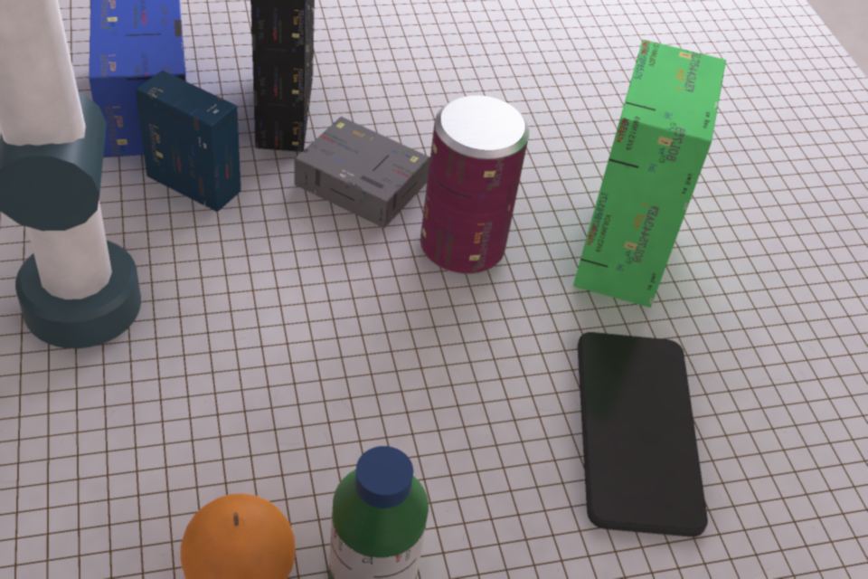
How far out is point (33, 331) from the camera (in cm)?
73.0

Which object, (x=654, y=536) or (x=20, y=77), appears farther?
(x=654, y=536)

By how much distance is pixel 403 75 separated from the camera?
97.6 cm

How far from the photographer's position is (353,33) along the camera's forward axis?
101.1cm

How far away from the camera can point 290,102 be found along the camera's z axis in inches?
33.63

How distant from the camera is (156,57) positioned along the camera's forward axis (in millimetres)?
831

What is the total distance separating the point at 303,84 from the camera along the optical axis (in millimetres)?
841

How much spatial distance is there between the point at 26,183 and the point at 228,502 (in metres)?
0.218

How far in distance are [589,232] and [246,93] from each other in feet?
1.122

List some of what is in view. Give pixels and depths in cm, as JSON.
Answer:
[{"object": "box", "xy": [190, 139], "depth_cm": 79.5}, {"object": "can", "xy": [472, 183], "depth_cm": 74.5}]

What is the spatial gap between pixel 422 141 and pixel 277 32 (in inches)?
6.58

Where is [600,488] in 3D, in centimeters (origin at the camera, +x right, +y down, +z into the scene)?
(10.6, 12.6, 69.1)

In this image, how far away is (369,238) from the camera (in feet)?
2.732

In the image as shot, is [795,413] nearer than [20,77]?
No

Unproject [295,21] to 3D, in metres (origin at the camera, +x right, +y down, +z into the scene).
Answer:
(-0.102, -0.197, 0.799)

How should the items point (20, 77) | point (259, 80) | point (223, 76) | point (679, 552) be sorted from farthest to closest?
point (223, 76) → point (259, 80) → point (679, 552) → point (20, 77)

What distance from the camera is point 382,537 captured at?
570 mm

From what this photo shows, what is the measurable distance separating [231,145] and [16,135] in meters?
0.211
